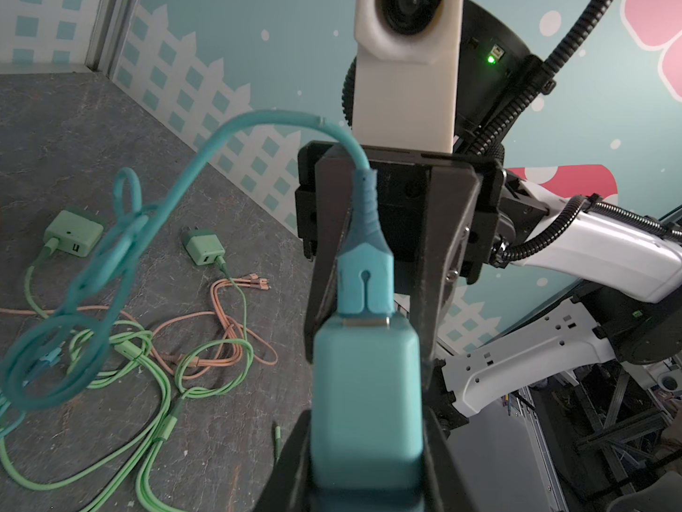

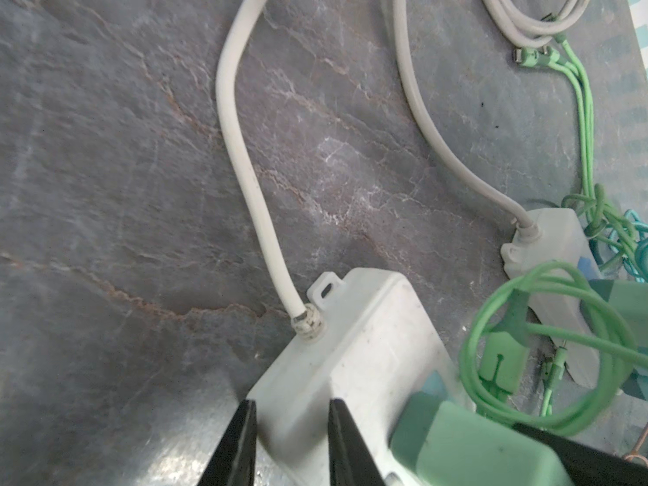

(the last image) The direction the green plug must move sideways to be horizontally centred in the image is left.
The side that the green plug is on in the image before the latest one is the left.
